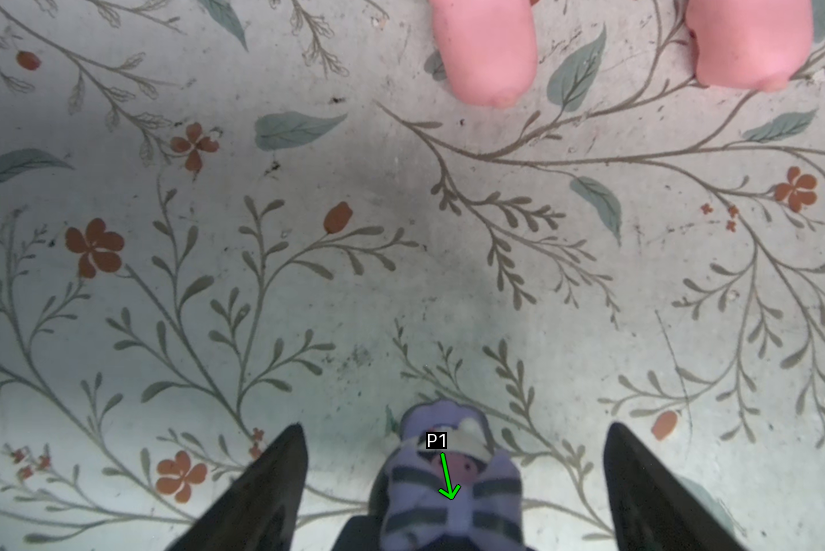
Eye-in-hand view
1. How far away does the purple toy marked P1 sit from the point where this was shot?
8.2cm
